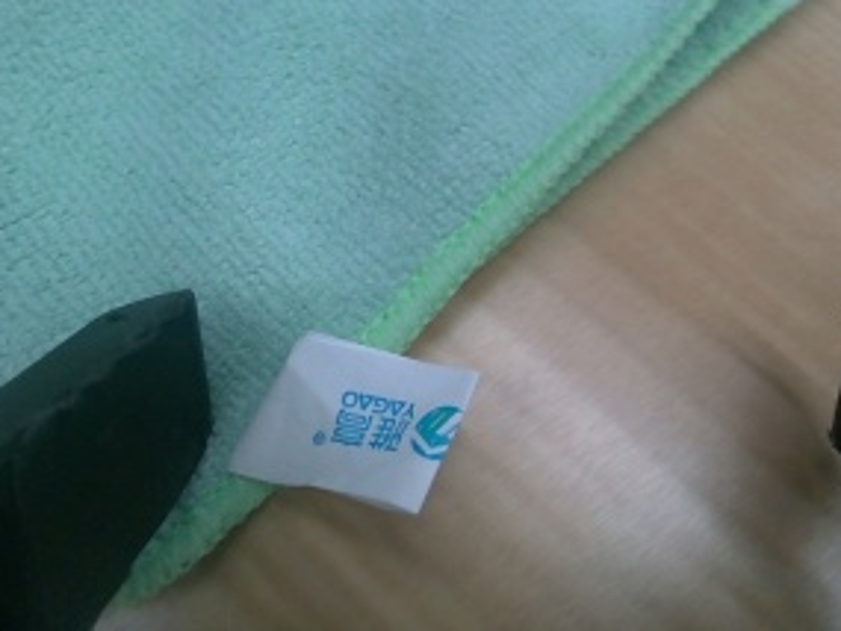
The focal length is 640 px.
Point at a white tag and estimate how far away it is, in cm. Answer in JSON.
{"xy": [352, 431], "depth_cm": 9.6}
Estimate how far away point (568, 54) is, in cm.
12.1
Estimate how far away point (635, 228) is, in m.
0.111
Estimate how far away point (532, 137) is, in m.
0.114
